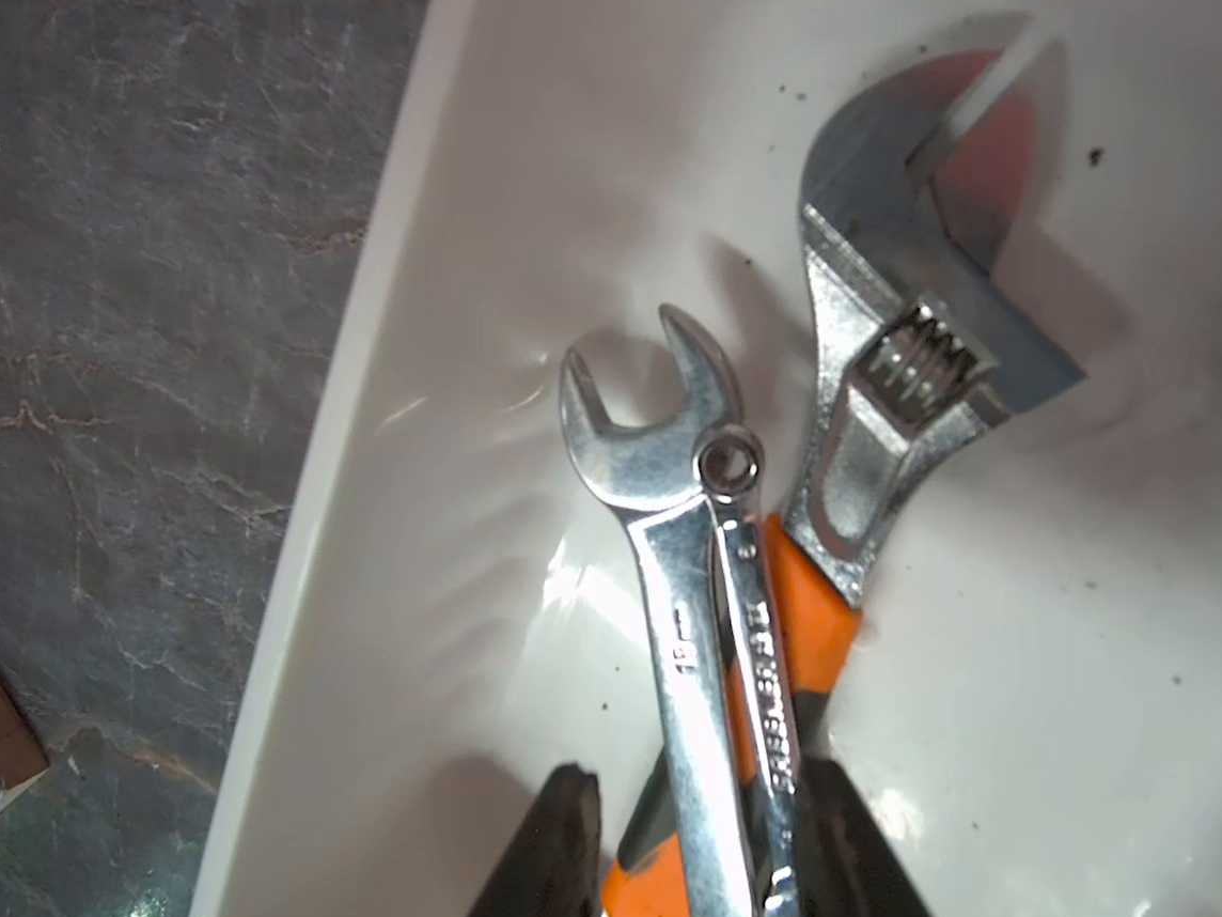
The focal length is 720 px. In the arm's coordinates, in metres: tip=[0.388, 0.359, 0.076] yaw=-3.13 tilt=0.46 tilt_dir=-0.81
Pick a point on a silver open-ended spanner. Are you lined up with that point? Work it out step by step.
Silver open-ended spanner: pixel (638, 466)
Where the gripper would land: (763, 661)
Offset right in the picture ≈ -0.025 m
Offset up in the picture ≈ 0.033 m
Picture right, in the arm's axes = (cos(yaw), sin(yaw)) = (cos(-3.13), sin(-3.13)) = (-1.000, -0.012)
Picture up, in the arm's axes = (-sin(yaw), cos(yaw)) = (0.012, -1.000)
Move = offset right × picture right + offset up × picture up = -0.025 × (-1.000, -0.012) + 0.033 × (0.012, -1.000) = (0.025, -0.033) m
New position = tip + move = (0.388, 0.359) + (0.025, -0.033) = (0.413, 0.326) m
Distance to move = √(0.025² + (-0.033)²) = 0.041 m
Lined up (within 0.02 m)? 0.041 ≥ 0.02, so no
